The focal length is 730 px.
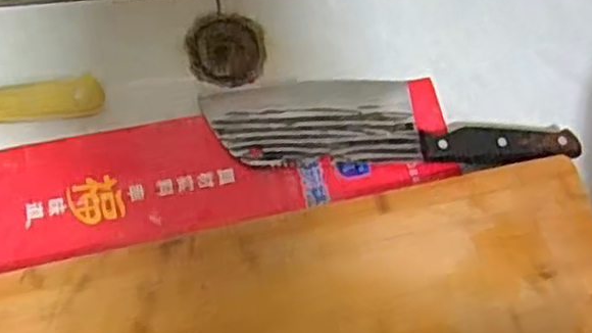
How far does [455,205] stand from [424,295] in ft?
0.257

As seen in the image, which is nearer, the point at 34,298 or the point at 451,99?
the point at 34,298

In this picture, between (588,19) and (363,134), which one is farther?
(588,19)

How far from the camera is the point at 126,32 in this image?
0.624 metres

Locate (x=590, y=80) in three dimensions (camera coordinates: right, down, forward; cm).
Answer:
(25.9, -7.6, 67.2)

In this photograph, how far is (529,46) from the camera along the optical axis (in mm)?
676

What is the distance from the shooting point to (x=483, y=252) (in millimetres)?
563

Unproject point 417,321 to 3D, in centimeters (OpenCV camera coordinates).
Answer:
(8.8, 11.3, 53.7)

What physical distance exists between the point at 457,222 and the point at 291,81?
0.594ft

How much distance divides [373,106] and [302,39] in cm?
8.6

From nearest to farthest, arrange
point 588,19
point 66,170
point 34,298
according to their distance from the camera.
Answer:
point 34,298
point 66,170
point 588,19

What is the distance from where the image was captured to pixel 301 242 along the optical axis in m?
0.544

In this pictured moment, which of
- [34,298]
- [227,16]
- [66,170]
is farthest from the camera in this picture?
[227,16]

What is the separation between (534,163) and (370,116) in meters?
0.134

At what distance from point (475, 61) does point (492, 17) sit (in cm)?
4.9

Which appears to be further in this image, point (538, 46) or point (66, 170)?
point (538, 46)

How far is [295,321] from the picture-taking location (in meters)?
0.527

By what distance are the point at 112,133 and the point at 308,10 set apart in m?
0.203

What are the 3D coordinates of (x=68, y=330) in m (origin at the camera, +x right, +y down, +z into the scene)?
(-0.161, 0.116, 0.505)

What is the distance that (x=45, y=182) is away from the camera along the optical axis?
1.833ft

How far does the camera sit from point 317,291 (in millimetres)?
535

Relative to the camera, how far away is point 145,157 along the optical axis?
0.578m

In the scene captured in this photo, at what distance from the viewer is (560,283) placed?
0.560 m
